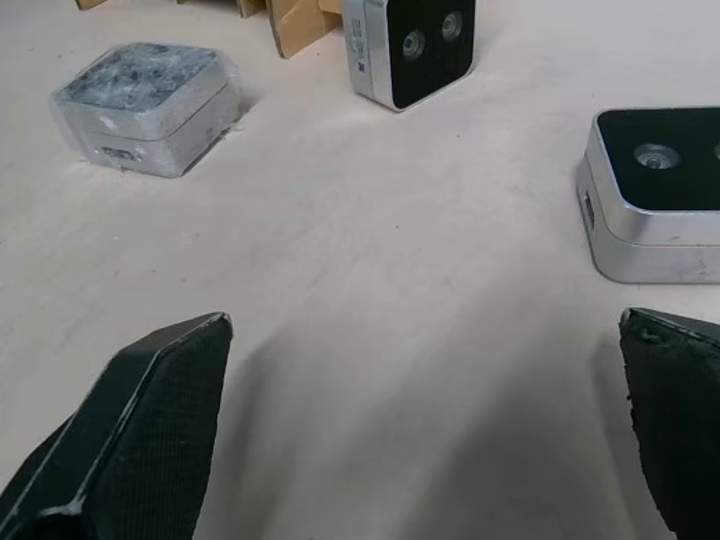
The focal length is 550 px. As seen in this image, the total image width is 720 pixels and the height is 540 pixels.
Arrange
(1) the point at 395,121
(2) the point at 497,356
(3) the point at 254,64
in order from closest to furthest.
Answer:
1. (2) the point at 497,356
2. (1) the point at 395,121
3. (3) the point at 254,64

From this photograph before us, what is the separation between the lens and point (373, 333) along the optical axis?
0.125 meters

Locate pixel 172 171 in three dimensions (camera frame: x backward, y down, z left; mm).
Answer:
(-175, -32, 59)

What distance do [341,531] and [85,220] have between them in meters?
0.125

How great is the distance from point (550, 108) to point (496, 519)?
0.136 metres

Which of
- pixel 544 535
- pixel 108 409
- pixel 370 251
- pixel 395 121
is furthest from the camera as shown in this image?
pixel 395 121

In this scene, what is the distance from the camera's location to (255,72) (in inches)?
8.77

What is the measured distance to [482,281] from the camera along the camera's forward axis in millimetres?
132

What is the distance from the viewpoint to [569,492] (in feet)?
0.314

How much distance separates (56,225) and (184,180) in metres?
0.041

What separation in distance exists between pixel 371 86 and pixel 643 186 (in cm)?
9.9

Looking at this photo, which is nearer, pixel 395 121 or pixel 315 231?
pixel 315 231

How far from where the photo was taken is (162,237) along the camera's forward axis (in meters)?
0.158

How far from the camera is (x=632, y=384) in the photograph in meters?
0.089

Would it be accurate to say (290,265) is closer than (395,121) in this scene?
Yes

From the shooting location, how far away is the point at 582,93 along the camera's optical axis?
184 millimetres

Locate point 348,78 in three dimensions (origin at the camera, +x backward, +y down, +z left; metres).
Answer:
(-0.211, -0.074, 0.004)

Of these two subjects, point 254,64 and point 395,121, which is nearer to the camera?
point 395,121

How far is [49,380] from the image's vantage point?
0.413 feet

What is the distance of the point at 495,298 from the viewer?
0.422 feet

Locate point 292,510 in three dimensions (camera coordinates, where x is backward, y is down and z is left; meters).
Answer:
(-0.099, 0.044, 0.012)

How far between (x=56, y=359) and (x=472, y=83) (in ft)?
0.519
